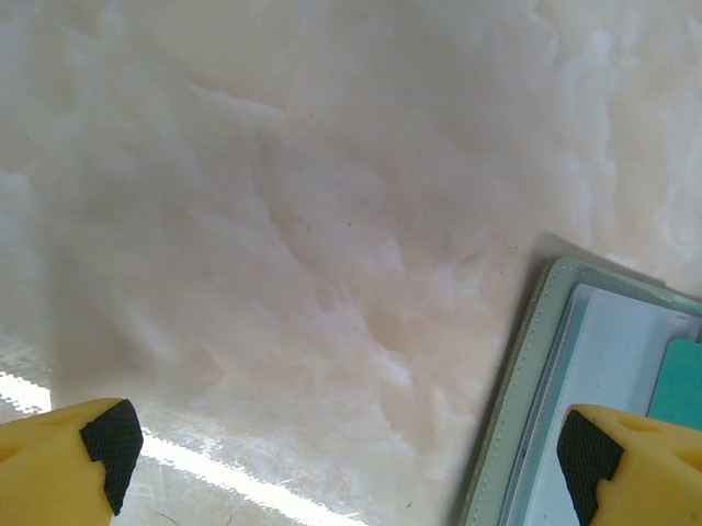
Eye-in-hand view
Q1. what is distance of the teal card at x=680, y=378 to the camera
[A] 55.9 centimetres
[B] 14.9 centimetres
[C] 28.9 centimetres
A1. [B] 14.9 centimetres

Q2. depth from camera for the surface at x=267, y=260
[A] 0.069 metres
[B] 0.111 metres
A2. [B] 0.111 metres

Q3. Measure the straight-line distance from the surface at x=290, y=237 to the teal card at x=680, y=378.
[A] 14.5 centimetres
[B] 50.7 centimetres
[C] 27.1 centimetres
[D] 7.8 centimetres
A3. [A] 14.5 centimetres

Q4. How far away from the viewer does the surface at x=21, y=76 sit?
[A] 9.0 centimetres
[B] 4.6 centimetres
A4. [A] 9.0 centimetres

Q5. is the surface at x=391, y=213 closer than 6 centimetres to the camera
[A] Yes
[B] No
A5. [B] No

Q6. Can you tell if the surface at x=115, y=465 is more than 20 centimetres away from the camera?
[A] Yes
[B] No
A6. [B] No

